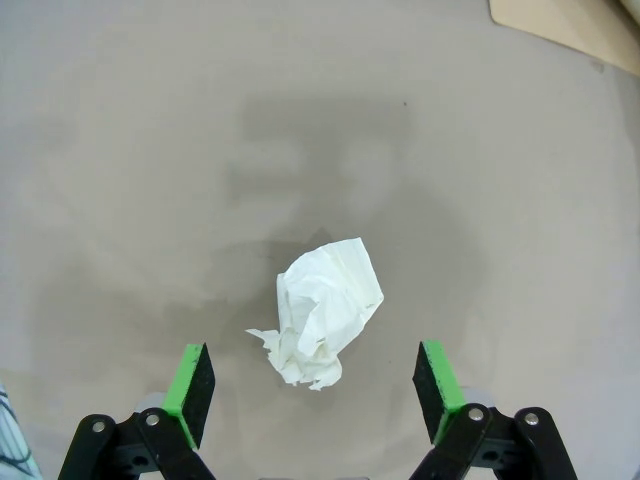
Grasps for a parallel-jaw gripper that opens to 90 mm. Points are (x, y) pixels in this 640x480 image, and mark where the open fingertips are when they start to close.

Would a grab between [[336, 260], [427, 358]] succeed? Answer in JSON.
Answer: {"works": false, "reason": "finger_hits_object"}

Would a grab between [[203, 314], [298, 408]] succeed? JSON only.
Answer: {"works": false, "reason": "misses"}

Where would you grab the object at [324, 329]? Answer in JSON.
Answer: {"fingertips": [[263, 252], [366, 350]]}

